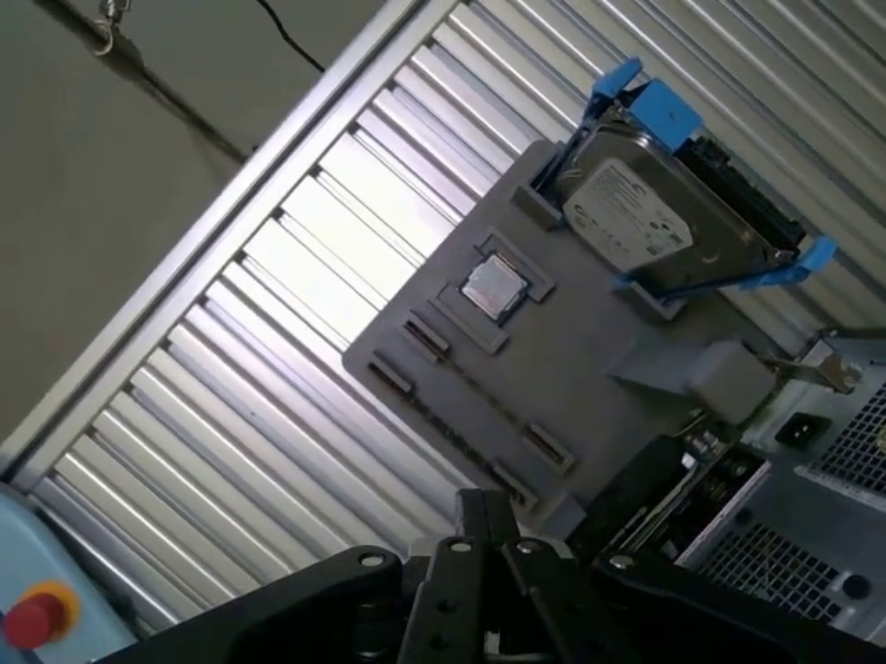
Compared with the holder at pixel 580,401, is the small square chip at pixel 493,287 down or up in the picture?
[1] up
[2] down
1
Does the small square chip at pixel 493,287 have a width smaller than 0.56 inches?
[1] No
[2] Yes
1
